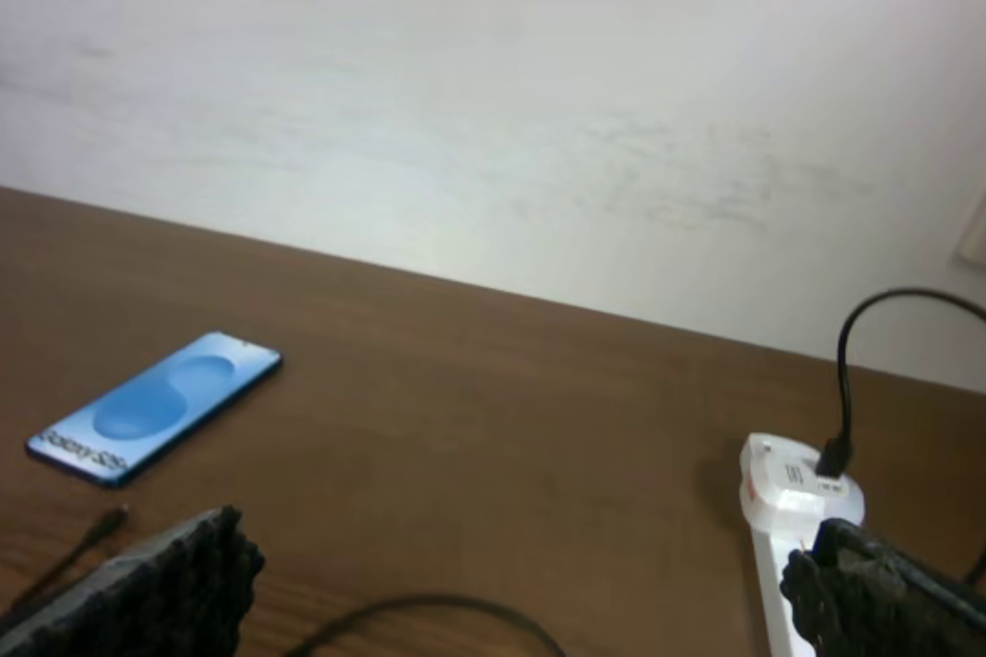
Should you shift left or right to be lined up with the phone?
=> left
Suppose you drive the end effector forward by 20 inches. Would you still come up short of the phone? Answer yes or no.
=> No
